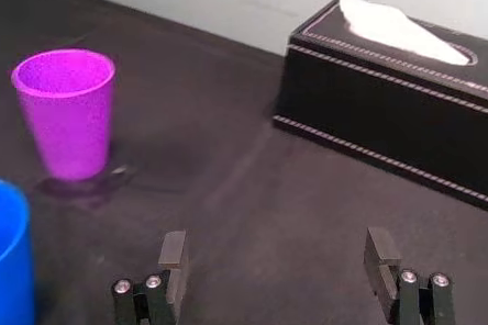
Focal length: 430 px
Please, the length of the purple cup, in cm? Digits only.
9.6
